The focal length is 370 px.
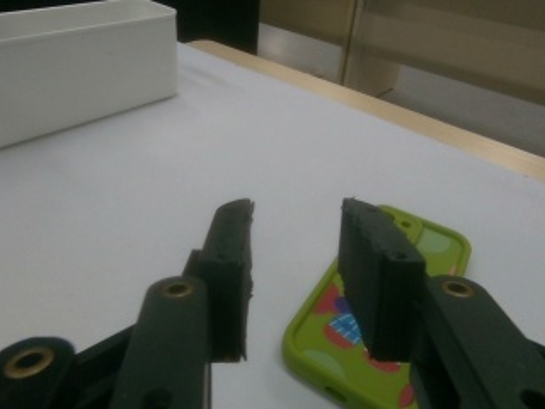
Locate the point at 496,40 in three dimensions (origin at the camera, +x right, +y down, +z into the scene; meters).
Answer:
(0.814, -0.598, 1.356)

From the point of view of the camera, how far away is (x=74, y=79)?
1.162 feet

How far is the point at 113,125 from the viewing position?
0.391 metres

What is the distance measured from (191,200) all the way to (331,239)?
117 mm

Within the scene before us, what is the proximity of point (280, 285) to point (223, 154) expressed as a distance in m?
0.164

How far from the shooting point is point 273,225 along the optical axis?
0.285 metres

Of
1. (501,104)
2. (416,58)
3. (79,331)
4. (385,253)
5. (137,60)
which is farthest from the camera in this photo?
(501,104)

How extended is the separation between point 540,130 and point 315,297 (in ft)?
7.405

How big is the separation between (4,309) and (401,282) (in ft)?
0.779

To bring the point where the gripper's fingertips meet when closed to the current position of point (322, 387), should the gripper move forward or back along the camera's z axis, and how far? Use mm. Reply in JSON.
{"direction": "forward", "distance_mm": 74}

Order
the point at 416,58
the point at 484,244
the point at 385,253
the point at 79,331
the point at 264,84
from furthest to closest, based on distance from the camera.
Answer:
the point at 416,58 → the point at 264,84 → the point at 484,244 → the point at 79,331 → the point at 385,253

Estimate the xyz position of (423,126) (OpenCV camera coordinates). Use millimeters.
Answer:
(188, -97, 466)

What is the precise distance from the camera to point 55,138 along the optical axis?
0.363 meters

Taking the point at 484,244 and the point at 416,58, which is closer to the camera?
the point at 484,244

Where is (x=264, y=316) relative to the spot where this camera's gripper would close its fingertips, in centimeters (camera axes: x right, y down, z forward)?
(-1.1, 6.1, 11.0)

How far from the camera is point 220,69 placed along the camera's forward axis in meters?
0.532

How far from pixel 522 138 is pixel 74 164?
212.0 centimetres

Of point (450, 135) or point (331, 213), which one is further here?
point (450, 135)

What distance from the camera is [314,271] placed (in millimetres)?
252

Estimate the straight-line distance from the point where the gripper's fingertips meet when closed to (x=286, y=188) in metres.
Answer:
0.211

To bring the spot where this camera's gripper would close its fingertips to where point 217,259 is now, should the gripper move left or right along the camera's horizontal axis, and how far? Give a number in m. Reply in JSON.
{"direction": "left", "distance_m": 0.017}

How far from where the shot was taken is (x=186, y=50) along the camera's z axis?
23.19 inches

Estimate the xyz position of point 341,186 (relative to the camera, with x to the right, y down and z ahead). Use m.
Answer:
(0.061, -0.016, 0.328)

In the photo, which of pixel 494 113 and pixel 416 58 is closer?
pixel 416 58

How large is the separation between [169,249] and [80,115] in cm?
21.2

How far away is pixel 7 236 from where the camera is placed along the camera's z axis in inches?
10.24

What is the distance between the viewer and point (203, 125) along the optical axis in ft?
1.320
